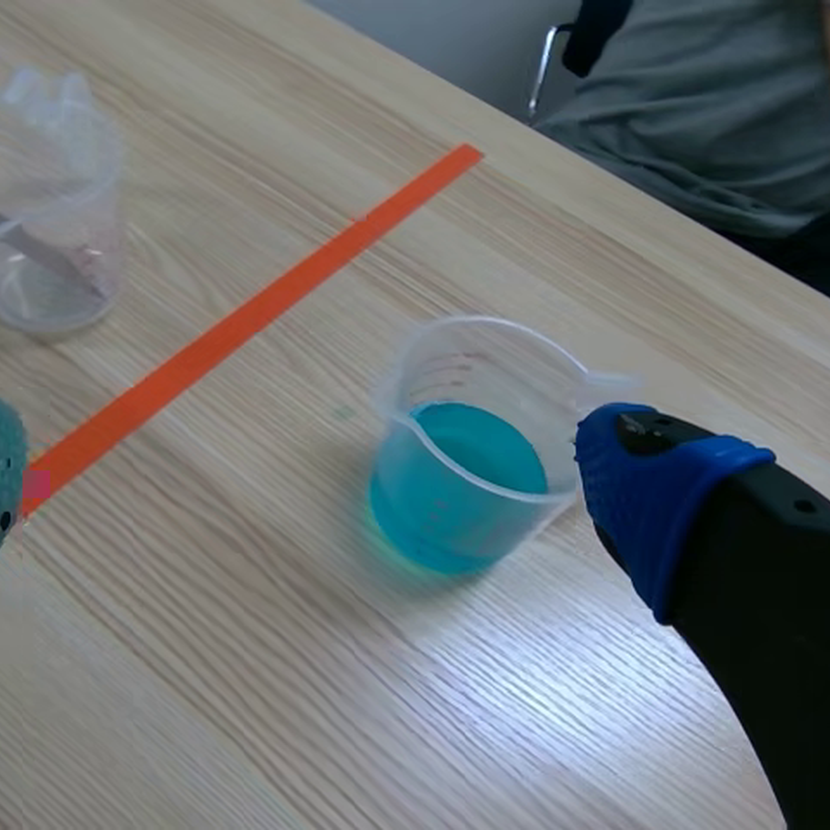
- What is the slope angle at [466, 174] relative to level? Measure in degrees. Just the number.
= 0
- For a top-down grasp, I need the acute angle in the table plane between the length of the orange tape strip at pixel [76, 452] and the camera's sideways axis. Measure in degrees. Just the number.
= 55
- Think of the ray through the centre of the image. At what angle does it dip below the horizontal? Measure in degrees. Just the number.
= 54
